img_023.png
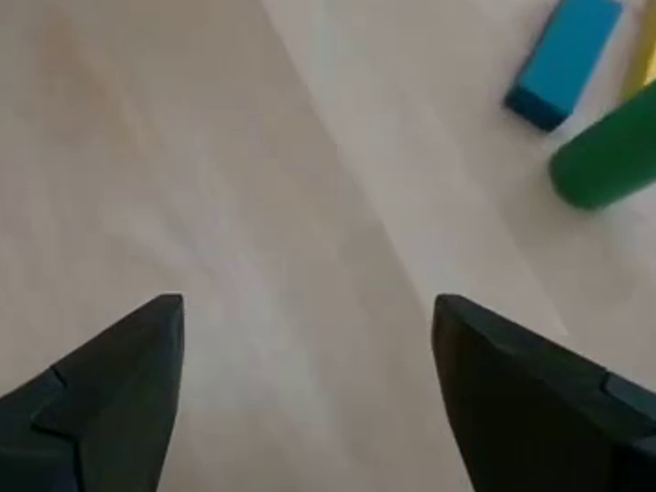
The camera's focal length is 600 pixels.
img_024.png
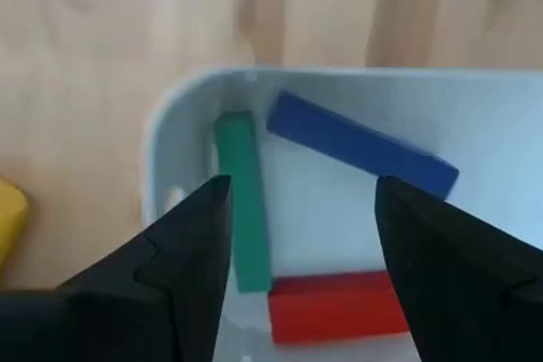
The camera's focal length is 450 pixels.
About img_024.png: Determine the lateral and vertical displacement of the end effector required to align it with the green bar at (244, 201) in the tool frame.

Correction is 1.6 centimetres to the left and 4.3 centimetres down.

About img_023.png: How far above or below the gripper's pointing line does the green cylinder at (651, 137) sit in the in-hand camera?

Offset is 1.0 centimetres up.

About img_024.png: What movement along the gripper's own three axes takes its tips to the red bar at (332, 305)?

2.2 centimetres to the right, 8.8 centimetres down and 6.1 centimetres forward, gripper frame.

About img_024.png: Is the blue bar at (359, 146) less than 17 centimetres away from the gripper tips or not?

Yes

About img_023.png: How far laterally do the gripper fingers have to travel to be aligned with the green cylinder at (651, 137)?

Estimate: 11.9 centimetres to the right.

